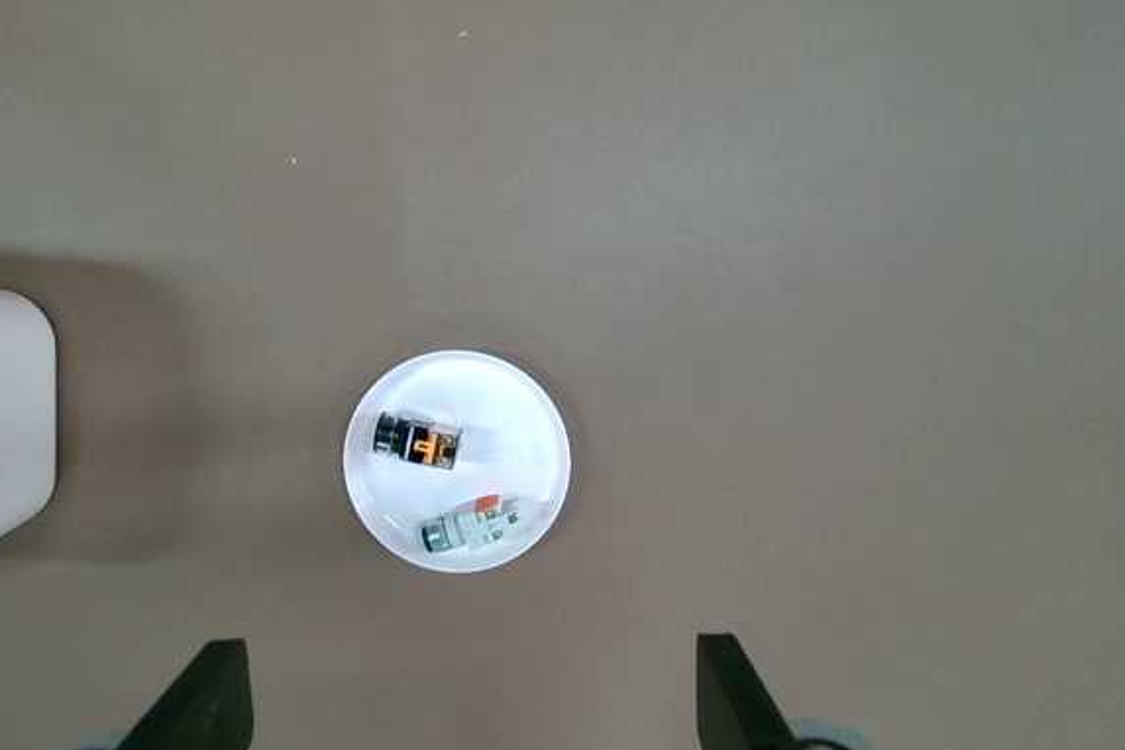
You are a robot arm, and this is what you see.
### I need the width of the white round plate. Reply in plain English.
The width across the white round plate works out to 18.3 cm.

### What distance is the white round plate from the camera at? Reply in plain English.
In this image, the depth of the white round plate is roughly 63.3 cm.

